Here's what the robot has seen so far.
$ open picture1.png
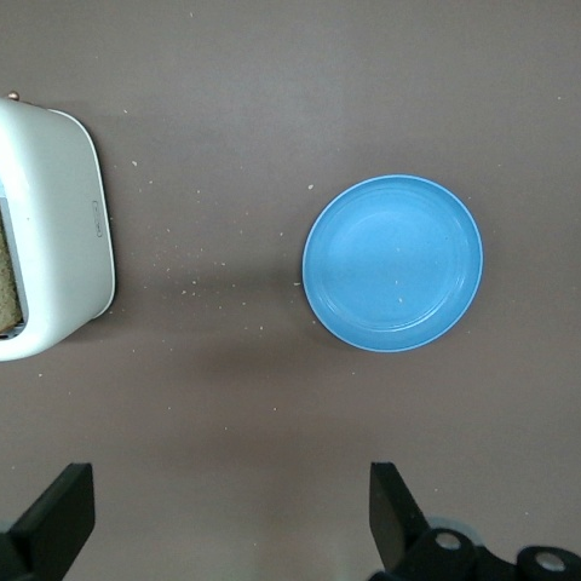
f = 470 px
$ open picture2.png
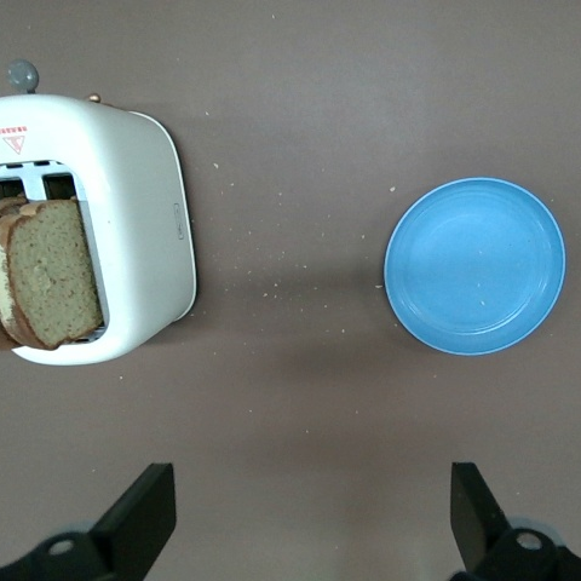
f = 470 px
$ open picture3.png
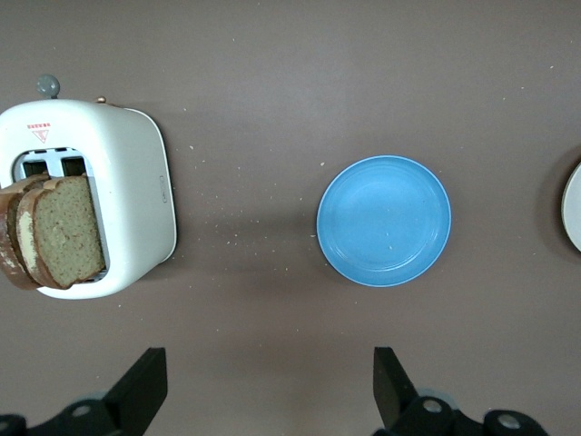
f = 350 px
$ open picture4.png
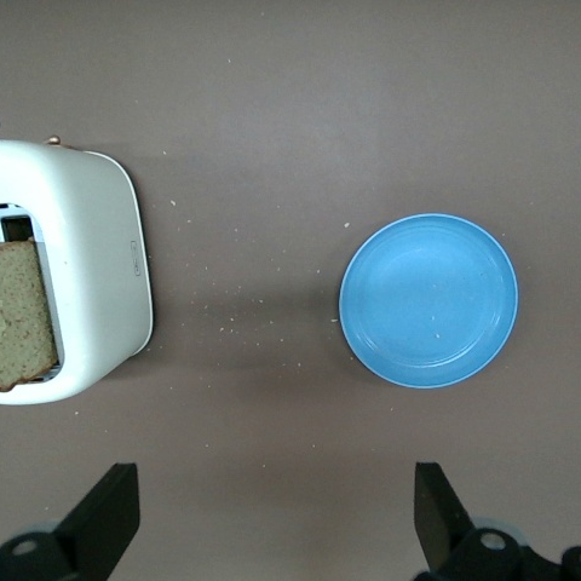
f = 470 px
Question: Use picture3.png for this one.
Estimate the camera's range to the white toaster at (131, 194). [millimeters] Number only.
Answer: 404

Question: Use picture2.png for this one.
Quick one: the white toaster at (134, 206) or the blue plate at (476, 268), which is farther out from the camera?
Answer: blue plate

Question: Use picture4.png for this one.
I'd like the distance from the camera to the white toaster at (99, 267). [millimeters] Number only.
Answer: 413

